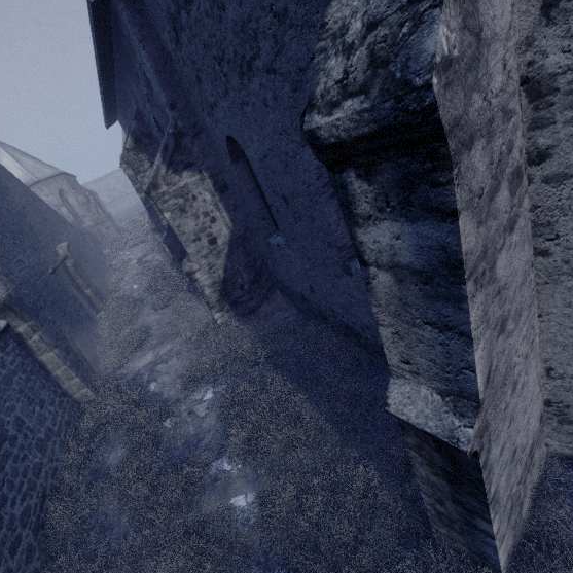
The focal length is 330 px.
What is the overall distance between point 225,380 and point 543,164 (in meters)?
6.16

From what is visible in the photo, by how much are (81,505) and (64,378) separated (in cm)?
346

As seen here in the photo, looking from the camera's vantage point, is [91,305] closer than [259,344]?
No

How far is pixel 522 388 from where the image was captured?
252 centimetres

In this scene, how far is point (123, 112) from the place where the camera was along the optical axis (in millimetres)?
13459

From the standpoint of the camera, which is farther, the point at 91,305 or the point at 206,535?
the point at 91,305

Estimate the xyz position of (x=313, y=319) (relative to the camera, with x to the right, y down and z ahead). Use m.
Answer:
(0.61, 0.75, 7.42)

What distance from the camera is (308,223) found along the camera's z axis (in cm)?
490

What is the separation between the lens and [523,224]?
217 cm

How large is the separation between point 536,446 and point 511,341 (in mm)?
1633

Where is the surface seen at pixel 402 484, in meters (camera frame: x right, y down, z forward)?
(1.32, 2.25, 3.70)

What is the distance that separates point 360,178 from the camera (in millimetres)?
1724

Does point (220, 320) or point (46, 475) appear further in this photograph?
point (220, 320)

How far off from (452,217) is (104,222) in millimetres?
37404

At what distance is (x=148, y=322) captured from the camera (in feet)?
35.4

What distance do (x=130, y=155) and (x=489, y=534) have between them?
1174 centimetres

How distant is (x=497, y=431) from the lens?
7.22 feet

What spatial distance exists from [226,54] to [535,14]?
355 cm

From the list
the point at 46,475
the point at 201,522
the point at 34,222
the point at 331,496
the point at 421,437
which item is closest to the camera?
the point at 421,437

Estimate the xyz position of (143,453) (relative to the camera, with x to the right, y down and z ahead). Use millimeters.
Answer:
(-2646, 3093, 6039)

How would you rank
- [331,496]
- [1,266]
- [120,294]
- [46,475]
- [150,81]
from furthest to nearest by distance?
[120,294]
[1,266]
[150,81]
[46,475]
[331,496]

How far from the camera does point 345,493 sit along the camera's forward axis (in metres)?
3.61

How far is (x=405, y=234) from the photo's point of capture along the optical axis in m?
1.70
